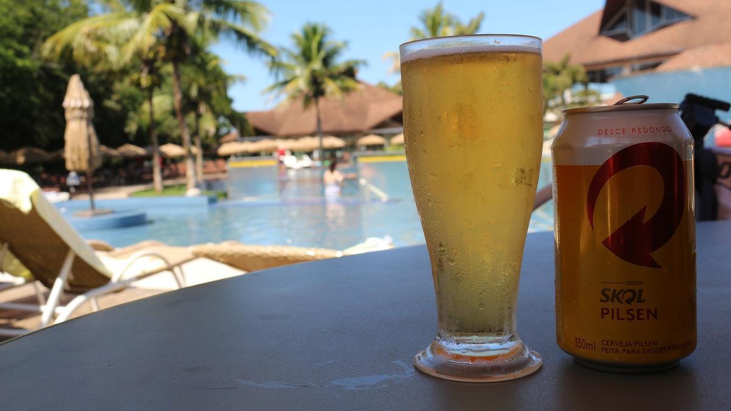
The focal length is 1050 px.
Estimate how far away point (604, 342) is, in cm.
48.6
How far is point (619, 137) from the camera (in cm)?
48.6
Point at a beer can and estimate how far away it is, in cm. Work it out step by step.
Pixel: (624, 236)
Endpoints: (621, 100), (628, 370)
Apparent span = sqrt((628 - 621)^2 + (370 - 100)^2) = 270 px
Actual span ≈ 12.5 cm
Depth = focal length * actual span / apparent span = 1050 * 12.5 / 270 = 48.6 cm
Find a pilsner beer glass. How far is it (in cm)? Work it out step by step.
Pixel: (473, 192)
Endpoints: (470, 37), (479, 379)
Apparent span = sqrt((479 - 470)^2 + (379 - 37)^2) = 342 px
Actual span ≈ 15.9 cm
Depth = focal length * actual span / apparent span = 1050 * 15.9 / 342 = 48.8 cm
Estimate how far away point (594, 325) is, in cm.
48.6
